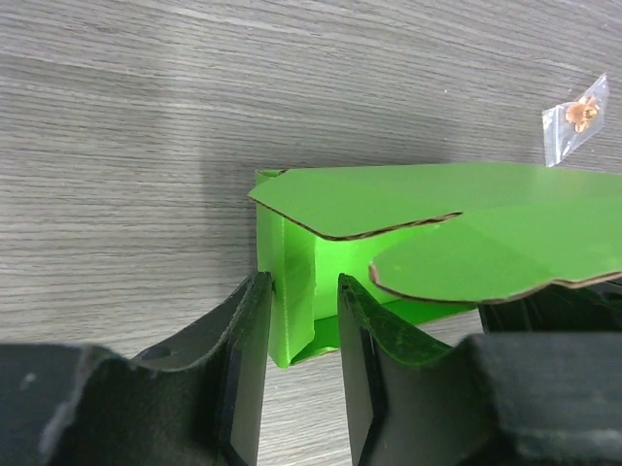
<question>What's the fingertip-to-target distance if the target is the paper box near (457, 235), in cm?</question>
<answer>8.0 cm</answer>
